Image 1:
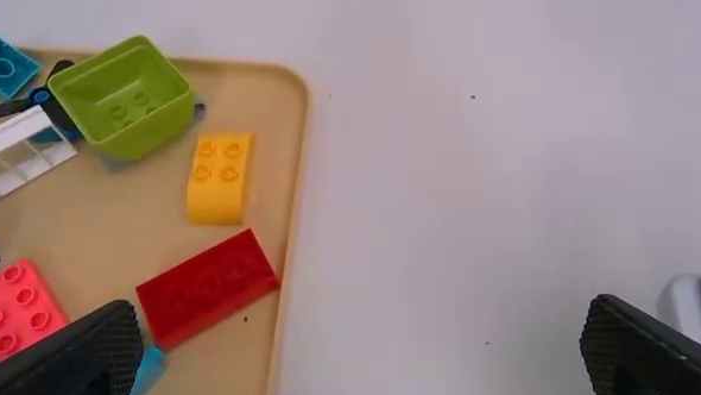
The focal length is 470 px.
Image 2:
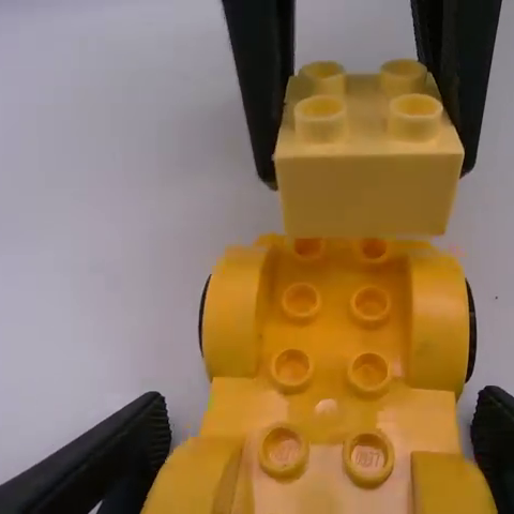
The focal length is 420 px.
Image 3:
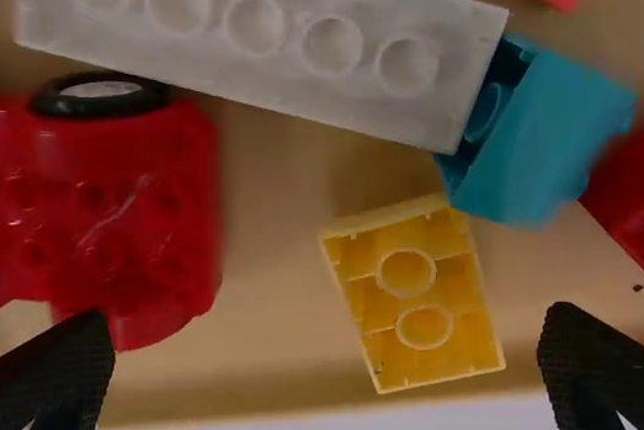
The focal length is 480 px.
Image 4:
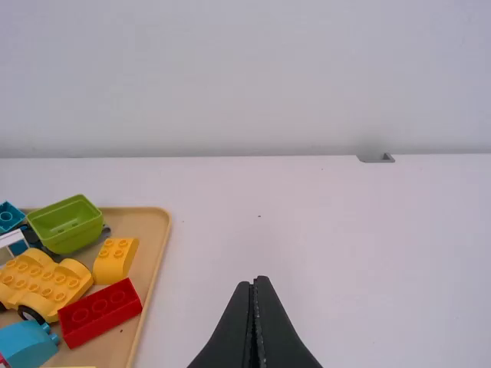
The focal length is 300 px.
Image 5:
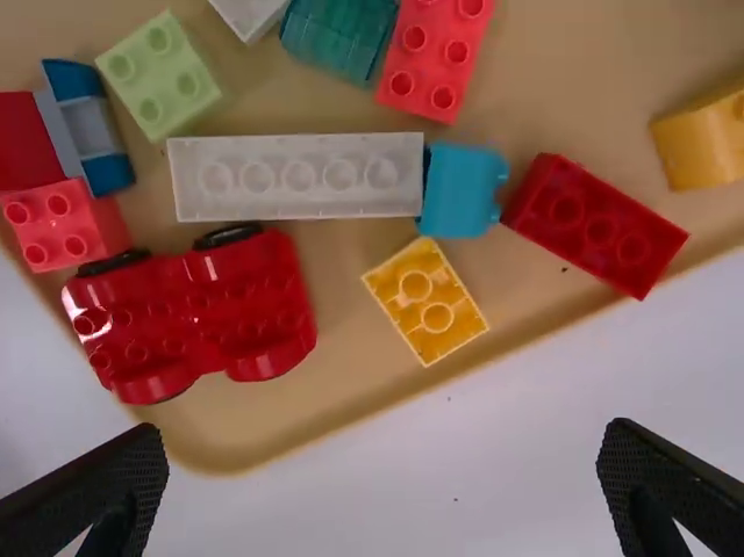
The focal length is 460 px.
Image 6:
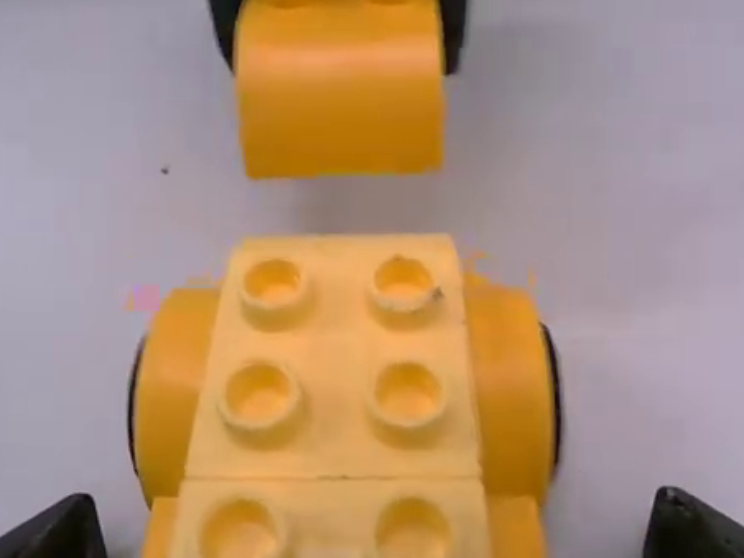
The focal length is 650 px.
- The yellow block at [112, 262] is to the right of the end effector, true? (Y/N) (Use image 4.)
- N.
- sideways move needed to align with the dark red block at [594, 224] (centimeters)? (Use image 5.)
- Measured left/right from the fingertips, the dark red block at [594, 224] sits 8.3 cm right.
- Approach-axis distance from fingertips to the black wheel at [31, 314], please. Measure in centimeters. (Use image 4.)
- Measured along the approach axis, the fingertips are short of the black wheel at [31, 314] by 11.6 cm.
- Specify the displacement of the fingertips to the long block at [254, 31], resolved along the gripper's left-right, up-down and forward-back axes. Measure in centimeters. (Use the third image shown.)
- In gripper coordinates, the offset from the fingertips to the long block at [254, 31] is 1.5 cm left, 5.2 cm up and 3.2 cm forward.
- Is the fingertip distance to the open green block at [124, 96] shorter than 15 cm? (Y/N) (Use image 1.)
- N.
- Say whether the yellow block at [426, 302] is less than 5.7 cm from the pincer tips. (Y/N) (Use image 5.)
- N.
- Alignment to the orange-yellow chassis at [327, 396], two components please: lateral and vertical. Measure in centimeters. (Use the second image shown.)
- To line the gripper up with the orange-yellow chassis at [327, 396], it should move 0.1 cm right and 1.0 cm up.
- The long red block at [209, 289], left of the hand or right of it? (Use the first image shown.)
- Compared with the jaws, the long red block at [209, 289] is off to the left.
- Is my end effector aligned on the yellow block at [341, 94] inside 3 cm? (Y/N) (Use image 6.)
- N.
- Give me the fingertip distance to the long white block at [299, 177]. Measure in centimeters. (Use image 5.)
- Distance from the claw tips to the long white block at [299, 177] is estimated at 11.8 cm.
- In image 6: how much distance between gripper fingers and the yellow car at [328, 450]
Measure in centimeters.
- From the end effector fingertips to the yellow car at [328, 450] it is 3.1 cm.
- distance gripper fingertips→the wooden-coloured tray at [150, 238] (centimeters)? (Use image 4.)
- The wooden-coloured tray at [150, 238] sits 31.3 cm from the gripper's fingertips.
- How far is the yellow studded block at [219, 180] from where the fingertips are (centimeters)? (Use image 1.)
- The separation between the fingertips and the yellow studded block at [219, 180] measures 19.8 cm.
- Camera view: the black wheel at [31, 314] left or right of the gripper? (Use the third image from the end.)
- Compared with the jaws, the black wheel at [31, 314] is off to the left.
